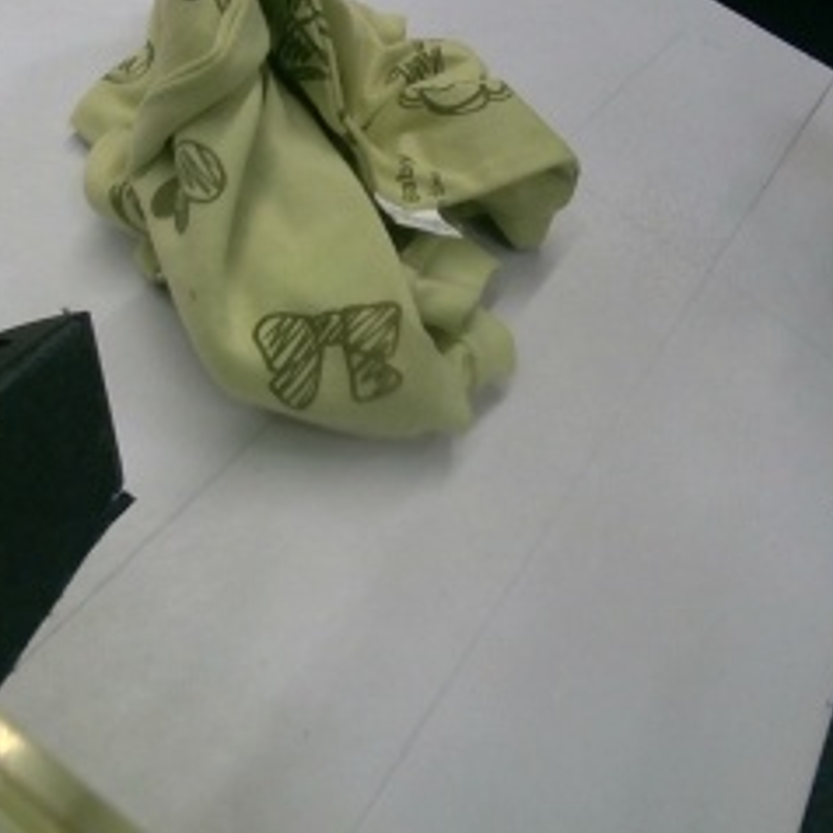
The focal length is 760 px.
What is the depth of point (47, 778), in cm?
17.8
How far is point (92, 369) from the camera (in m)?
0.083
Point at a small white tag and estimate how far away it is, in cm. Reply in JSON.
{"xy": [418, 218], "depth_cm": 25.1}
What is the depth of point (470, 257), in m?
0.280
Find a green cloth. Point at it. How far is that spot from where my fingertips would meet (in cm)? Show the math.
Where the fingertips would meet: at (471, 380), depth ≈ 10.8 cm
Green cloth: at (281, 117), depth ≈ 23.4 cm
Ahead = object depth − fingertip depth = 23.4 − 10.8 = 12.6 cm
Right of the fingertips ≈ -5.3 cm
Down from the fingertips ≈ -8.7 cm
Total distance = √(ahead² + right² + down²) = √(12.6² + (-5.3)² + (-8.7)²) = 16.2 cm
